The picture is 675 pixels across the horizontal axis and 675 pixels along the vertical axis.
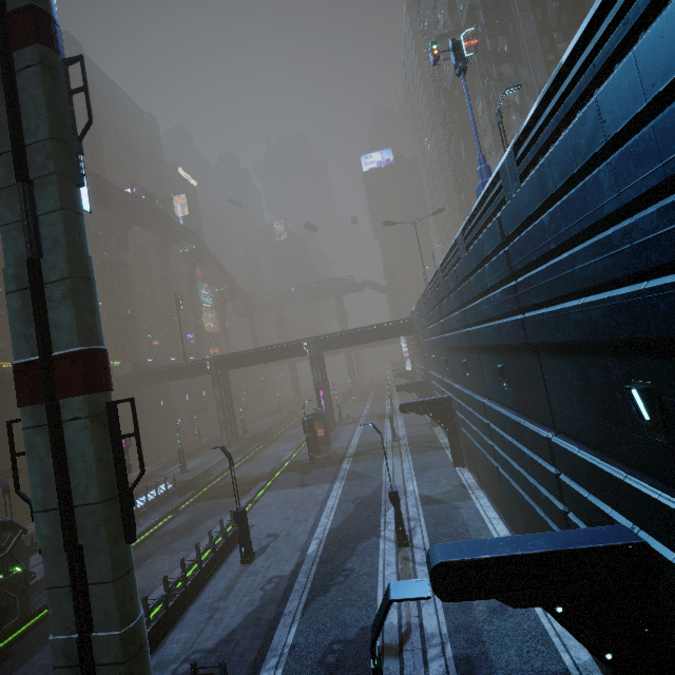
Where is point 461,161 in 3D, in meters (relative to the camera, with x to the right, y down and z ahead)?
(18.93, -26.83, 51.56)

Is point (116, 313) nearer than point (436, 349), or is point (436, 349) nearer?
point (436, 349)

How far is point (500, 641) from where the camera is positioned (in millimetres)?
9727

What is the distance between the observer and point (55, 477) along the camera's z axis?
312 inches

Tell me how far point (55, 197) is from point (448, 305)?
16143 mm

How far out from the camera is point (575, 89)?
5.85 m

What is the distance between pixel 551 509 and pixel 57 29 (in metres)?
18.9

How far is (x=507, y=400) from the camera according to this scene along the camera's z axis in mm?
12000

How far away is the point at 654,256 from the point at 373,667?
6443mm

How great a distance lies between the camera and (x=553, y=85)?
648 centimetres

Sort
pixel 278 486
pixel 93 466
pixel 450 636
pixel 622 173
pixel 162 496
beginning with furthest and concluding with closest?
1. pixel 162 496
2. pixel 278 486
3. pixel 450 636
4. pixel 93 466
5. pixel 622 173

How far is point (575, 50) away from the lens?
18.8 feet

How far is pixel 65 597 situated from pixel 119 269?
58.1 m

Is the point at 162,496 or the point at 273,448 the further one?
the point at 273,448

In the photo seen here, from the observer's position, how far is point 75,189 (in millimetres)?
8758

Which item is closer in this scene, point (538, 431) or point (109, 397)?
point (109, 397)

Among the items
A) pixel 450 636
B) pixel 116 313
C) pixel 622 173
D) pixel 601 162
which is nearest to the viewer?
pixel 622 173

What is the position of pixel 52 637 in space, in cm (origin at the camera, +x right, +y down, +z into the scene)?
(-674, 709, 798)

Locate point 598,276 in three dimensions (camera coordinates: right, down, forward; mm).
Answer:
(4269, -992, 5520)

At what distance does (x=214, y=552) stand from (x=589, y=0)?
176ft

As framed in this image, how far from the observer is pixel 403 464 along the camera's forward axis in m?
25.9

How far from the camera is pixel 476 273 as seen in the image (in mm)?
12227

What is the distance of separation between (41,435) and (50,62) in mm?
9472
